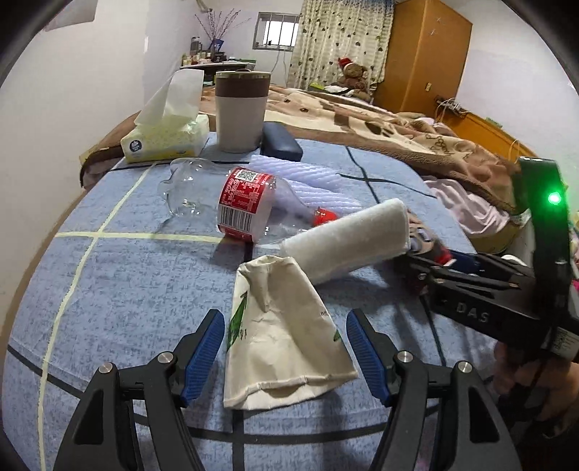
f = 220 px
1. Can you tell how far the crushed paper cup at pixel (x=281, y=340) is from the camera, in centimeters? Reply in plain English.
I'd estimate 12.2 centimeters.
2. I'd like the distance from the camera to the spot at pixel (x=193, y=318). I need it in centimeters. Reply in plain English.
Somewhere near 13.8 centimeters.
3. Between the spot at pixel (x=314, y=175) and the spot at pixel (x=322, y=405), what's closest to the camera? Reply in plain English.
It looks like the spot at pixel (x=322, y=405) is nearer.
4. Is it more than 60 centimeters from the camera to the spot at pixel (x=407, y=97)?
yes
